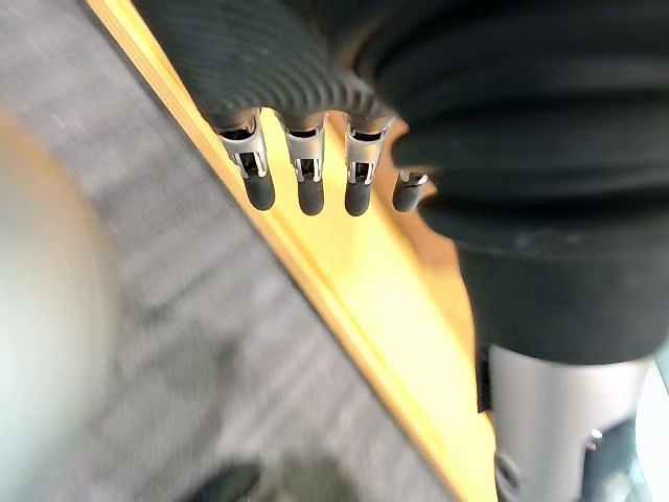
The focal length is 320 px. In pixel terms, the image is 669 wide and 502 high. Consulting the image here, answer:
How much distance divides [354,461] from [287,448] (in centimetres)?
15.4

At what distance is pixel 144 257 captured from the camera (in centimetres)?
47.2

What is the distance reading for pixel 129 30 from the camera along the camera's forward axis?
0.311m

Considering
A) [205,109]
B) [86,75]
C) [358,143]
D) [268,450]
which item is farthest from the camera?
[268,450]

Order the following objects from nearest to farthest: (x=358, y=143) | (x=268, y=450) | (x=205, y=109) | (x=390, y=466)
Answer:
(x=205, y=109) → (x=358, y=143) → (x=268, y=450) → (x=390, y=466)

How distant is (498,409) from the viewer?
0.208 feet

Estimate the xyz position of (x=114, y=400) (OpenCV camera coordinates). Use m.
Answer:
(-0.320, 0.196, 0.444)

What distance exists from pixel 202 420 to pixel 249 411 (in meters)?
0.073

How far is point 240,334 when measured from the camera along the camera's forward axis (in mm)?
534

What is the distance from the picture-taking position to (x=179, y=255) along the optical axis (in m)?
0.495

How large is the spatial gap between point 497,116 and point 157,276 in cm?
52.8

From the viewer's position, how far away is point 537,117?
0.147 ft

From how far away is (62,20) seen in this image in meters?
0.437

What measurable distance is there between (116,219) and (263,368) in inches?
12.80

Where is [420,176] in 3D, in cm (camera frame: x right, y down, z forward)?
(3.2, -3.5, 13.0)

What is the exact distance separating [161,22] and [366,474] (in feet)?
2.482

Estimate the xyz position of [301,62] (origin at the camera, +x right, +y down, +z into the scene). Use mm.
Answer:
(-9, -44, 71)

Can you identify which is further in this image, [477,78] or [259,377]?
[259,377]

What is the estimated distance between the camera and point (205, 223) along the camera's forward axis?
51.7 cm

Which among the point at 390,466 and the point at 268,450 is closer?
the point at 268,450

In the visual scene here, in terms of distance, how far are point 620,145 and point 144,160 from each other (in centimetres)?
56.9

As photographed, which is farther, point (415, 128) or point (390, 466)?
point (390, 466)

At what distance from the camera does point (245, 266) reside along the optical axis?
1.783 feet
